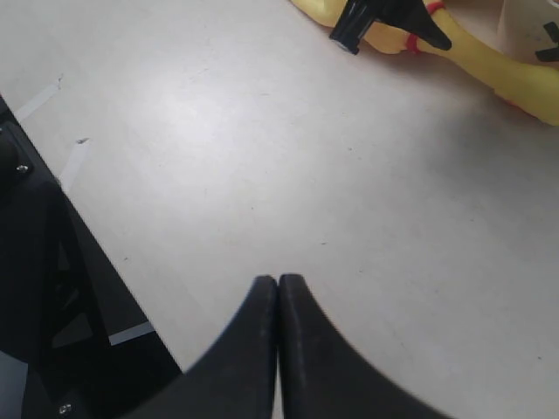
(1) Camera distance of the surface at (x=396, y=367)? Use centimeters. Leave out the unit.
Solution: 33.4
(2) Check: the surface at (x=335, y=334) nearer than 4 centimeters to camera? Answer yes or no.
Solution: No
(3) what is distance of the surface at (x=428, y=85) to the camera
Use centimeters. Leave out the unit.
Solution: 41.8
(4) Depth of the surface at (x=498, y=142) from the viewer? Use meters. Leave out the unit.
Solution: 0.381
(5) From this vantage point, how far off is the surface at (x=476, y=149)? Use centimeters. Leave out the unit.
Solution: 38.3
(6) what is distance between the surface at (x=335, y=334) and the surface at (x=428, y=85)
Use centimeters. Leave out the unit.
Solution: 38.2
